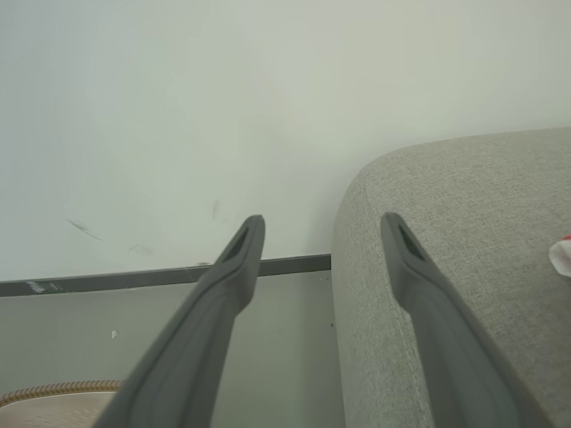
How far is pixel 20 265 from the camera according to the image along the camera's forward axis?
62.5cm

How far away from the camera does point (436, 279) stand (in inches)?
2.92

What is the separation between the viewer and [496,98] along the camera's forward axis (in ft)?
1.18

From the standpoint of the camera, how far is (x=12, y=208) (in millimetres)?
526

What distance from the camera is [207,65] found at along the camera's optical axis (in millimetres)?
360

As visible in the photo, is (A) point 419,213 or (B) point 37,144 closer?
(A) point 419,213

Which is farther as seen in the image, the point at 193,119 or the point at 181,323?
the point at 193,119

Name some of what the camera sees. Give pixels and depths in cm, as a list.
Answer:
- dark baseboard (104, 279): 63.6 cm
- seat (491, 208): 19.1 cm

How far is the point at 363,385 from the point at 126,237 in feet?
1.66

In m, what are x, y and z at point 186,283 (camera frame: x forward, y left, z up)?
(0.626, 0.203, -0.144)

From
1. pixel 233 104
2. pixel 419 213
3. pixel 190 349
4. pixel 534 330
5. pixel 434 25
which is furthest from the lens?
pixel 233 104

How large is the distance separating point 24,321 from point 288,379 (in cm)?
56.6

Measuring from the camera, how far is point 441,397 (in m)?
0.06

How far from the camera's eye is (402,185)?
248mm

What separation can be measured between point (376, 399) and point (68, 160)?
51.2 centimetres

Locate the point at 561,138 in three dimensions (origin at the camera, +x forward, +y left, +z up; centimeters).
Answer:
(24.9, -25.5, 7.1)

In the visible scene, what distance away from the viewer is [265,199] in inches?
19.20

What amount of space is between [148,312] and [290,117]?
0.46m
